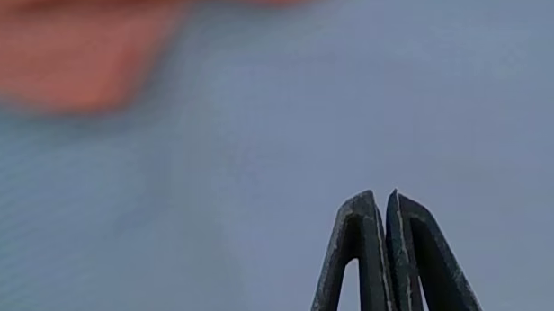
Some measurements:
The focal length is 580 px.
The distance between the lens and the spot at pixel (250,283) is 37 centimetres.
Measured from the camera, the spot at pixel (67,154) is 39 centimetres away.
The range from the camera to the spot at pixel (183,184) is 38 centimetres.
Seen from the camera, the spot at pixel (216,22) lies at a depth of 38 centimetres.
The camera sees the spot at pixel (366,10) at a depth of 38 centimetres.
